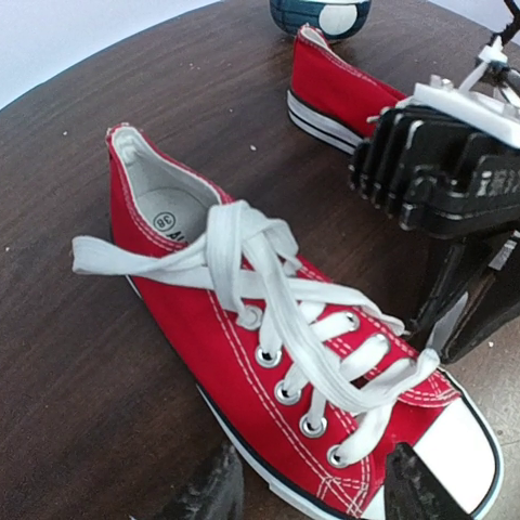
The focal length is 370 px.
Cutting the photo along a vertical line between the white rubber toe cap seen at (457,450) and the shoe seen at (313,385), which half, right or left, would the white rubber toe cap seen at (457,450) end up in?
right
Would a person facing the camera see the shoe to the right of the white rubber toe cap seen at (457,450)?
yes
